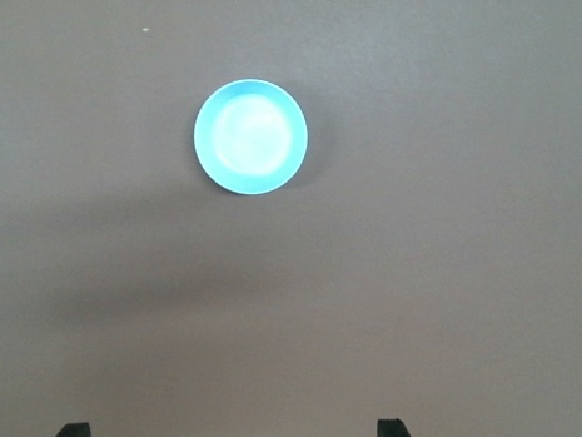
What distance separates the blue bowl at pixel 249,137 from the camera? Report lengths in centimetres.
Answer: ~55.0 centimeters
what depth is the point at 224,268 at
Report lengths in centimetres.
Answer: ~58.6 centimeters
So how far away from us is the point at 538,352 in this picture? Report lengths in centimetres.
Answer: ~62.7 centimeters
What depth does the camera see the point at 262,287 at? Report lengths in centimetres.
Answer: ~59.3 centimeters
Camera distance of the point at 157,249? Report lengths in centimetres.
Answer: ~57.7 centimeters
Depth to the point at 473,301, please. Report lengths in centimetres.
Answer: ~60.8 centimeters
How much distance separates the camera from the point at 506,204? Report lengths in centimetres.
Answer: ~58.4 centimeters
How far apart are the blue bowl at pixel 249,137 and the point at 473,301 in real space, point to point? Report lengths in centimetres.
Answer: ~34.1 centimeters
